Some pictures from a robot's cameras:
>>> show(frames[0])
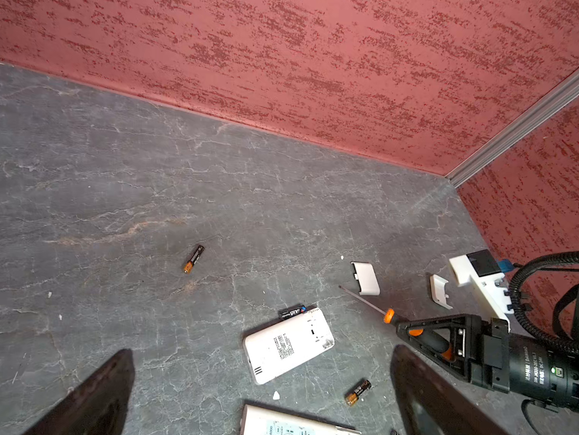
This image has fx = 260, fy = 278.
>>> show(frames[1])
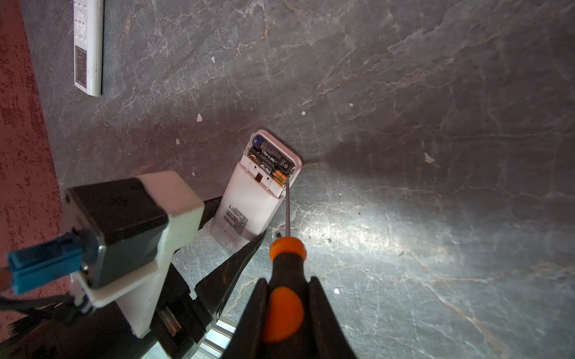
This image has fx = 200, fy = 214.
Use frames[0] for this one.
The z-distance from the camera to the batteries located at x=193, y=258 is 35.6cm.
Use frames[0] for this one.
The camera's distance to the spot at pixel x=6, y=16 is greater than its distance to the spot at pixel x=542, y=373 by 8.6cm.
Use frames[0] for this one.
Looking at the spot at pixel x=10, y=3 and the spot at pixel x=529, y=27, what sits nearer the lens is the spot at pixel x=10, y=3.
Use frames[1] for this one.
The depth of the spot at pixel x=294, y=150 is 17.8cm.
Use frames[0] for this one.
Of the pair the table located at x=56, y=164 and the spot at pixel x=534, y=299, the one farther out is the spot at pixel x=534, y=299.
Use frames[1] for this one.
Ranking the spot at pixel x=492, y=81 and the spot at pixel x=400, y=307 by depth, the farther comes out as the spot at pixel x=400, y=307.
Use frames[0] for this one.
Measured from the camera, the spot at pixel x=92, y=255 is 31.0cm away.
